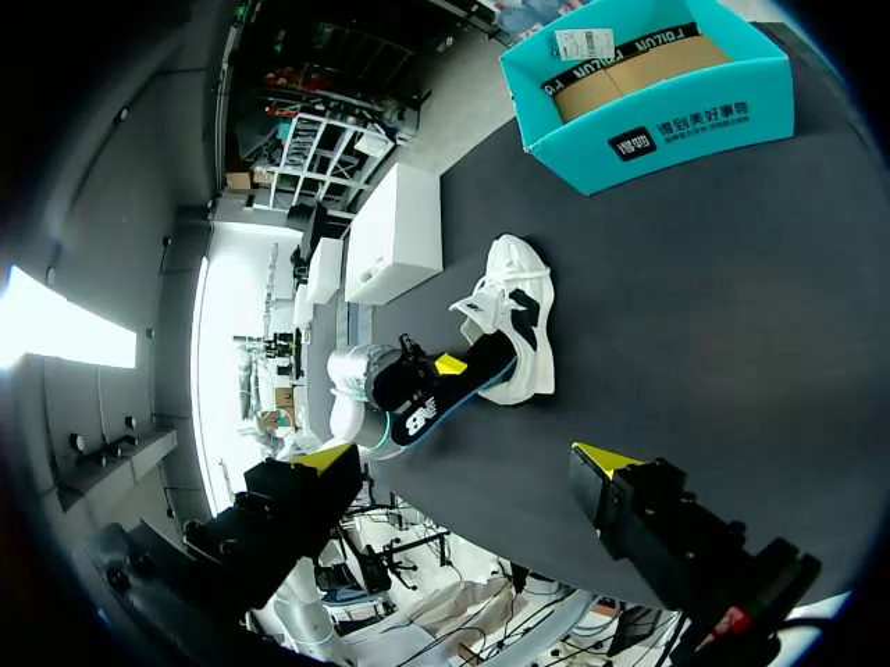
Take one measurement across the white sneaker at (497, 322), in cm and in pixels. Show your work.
Physical size ≈ 14.7 cm
Opposite edges: (462, 333), (550, 307)
Apparent size = √((550 − 462)² + (333 − 307)²) = 92 px
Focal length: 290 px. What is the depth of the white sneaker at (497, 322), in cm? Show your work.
Depth = focal length × physical size ÷ apparent size = 290 × 14.7 ÷ 92 = 46.3 cm
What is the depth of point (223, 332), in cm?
339.3
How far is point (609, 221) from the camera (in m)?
0.377
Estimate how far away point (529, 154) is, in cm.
49.9
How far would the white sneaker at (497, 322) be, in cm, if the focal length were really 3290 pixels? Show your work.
Depth = focal length × physical size ÷ apparent size = 3290 × 14.7 ÷ 92 = 525.7 cm
